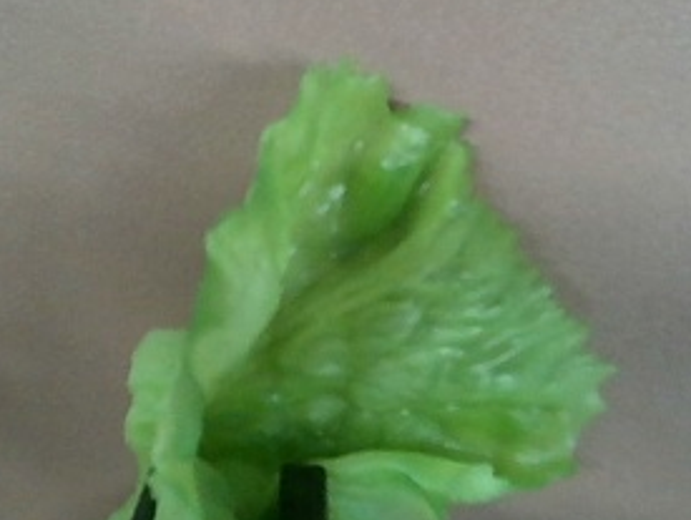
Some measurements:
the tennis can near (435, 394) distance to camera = Can't see any tennis can.
the spot at pixel (591, 59) depth estimate = 15.7 cm.
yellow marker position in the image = No yellow marker visible.
can see the leaf = Yep.
distance the spot at pixel (69, 262) to the spot at pixel (1, 159) = 2.1 cm.
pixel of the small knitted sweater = Not in frame.
